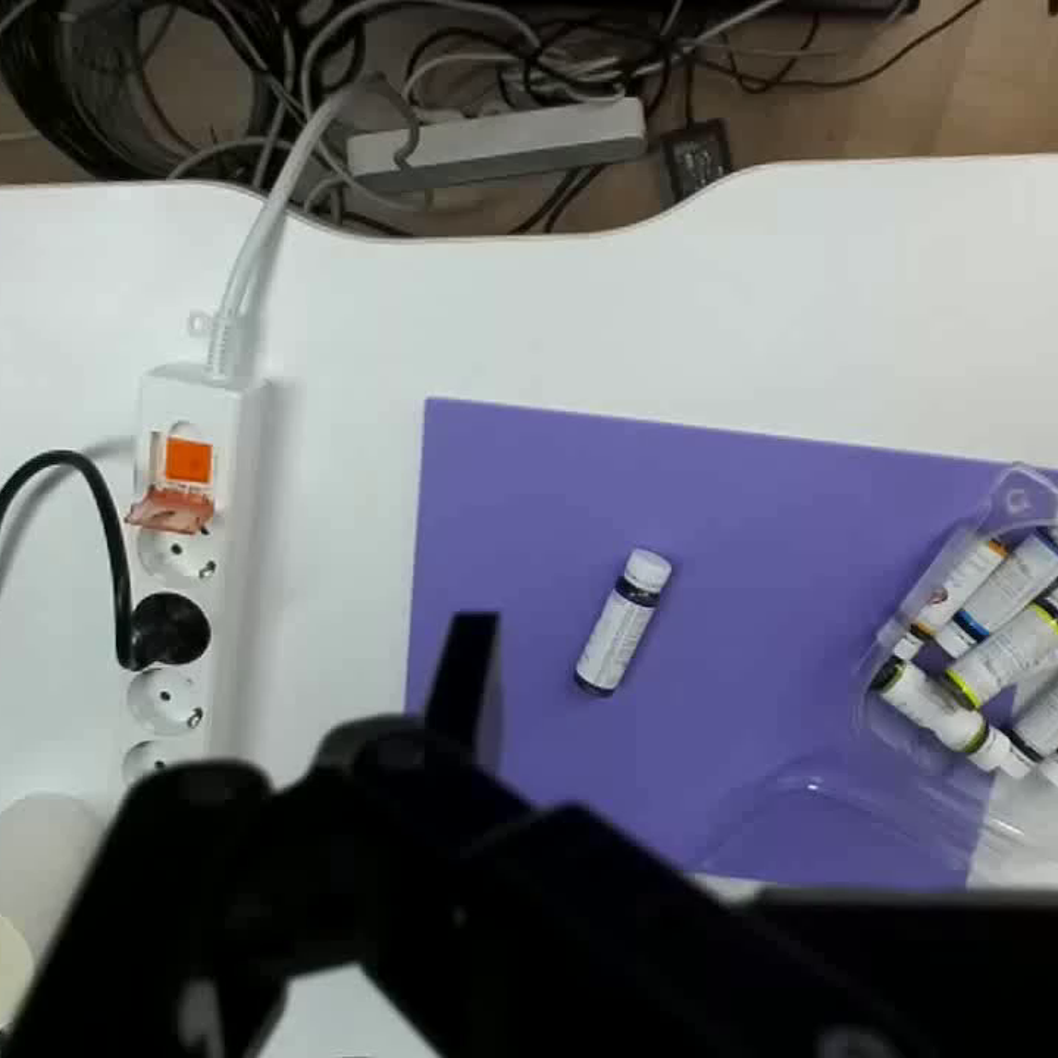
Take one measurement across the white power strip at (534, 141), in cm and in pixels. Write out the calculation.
Actual size ~ 32.0 cm
Edges: (350, 167), (644, 126)
Apparent size = sqrt((644 - 350)**2 + (167 - 126)**2) = 297 px
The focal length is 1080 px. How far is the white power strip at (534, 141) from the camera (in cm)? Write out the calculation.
Depth = focal length * actual size / apparent size = 1080 * 32.0 / 297 = 116.4 cm
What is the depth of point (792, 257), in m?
0.517
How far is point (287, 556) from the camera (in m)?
0.566
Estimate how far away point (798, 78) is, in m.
1.294
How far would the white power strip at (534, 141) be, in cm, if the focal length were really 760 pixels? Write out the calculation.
Depth = focal length * actual size / apparent size = 760 * 32.0 / 297 = 81.9 cm
